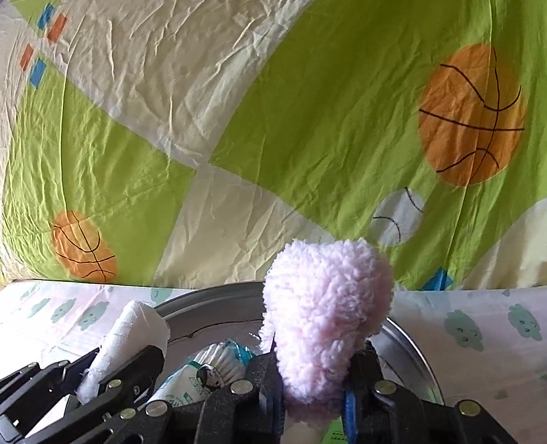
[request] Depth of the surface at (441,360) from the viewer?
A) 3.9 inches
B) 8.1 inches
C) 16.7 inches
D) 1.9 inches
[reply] B
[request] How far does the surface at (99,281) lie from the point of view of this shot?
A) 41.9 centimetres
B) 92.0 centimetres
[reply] A
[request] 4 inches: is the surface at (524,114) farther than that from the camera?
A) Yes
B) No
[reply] A
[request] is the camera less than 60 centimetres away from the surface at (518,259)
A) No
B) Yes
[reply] B
